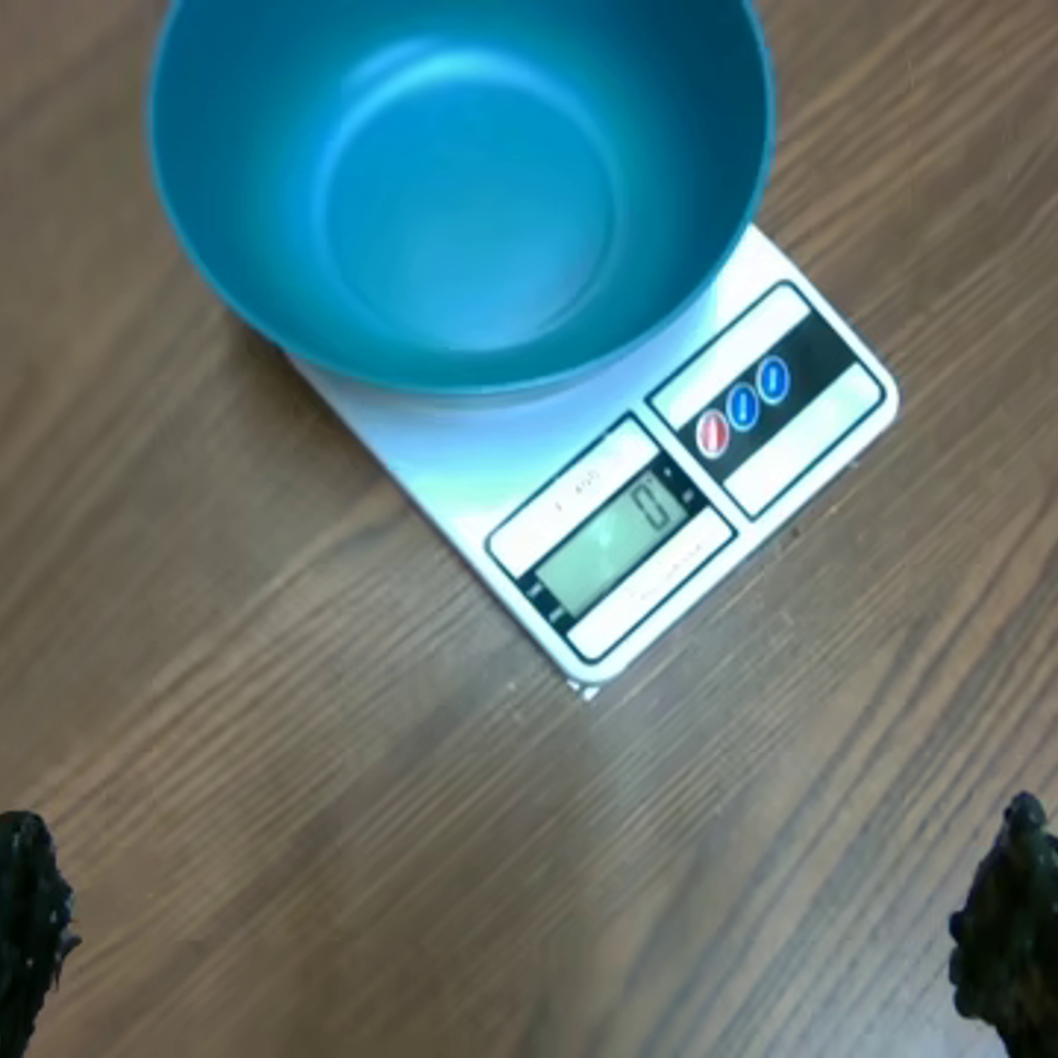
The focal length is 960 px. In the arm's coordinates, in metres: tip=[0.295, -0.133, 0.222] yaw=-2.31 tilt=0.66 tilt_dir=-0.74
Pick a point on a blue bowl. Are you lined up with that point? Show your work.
Blue bowl: pixel (459, 171)
Going straight down, the gripper lands at: (528, 769)
Error right in the picture ≈ -0.025 m
Error up in the picture ≈ 0.194 m
Picture right, in the arm's axes = (cos(yaw), sin(yaw)) = (cos(-2.31), sin(-2.31)) = (-0.674, -0.739)
Picture up, in the arm's axes = (-sin(yaw), cos(yaw)) = (0.739, -0.674)
Move = error right · picture right + error up · picture up = -0.025 · (-0.674, -0.739) + 0.194 · (0.739, -0.674) = (0.160, -0.112) m
New position = tip + move = (0.295, -0.133) + (0.160, -0.112) = (0.455, -0.245) m
Length of the move = √(0.160² + (-0.112)²) = 0.195 m
Lined up (within 0.02 m)? 0.195 ≥ 0.02, so no
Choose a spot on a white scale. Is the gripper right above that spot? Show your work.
White scale: pixel (603, 486)
Going straight down, the gripper lands at: (528, 769)
Error right in the picture ≈ 0.024 m
Error up in the picture ≈ 0.092 m
Picture right, in the arm's axes = (cos(yaw), sin(yaw)) = (cos(-2.31), sin(-2.31)) = (-0.674, -0.739)
Picture up, in the arm's axes = (-sin(yaw), cos(yaw)) = (0.739, -0.674)
Move = error right · picture right + error up · picture up = 0.024 · (-0.674, -0.739) + 0.092 · (0.739, -0.674) = (0.052, -0.080) m
New position = tip + move = (0.295, -0.133) + (0.052, -0.080) = (0.347, -0.213) m
Length of the move = √(0.052² + (-0.080)²) = 0.095 m
Lined up (within 0.02 m)? 0.095 ≥ 0.02, so no
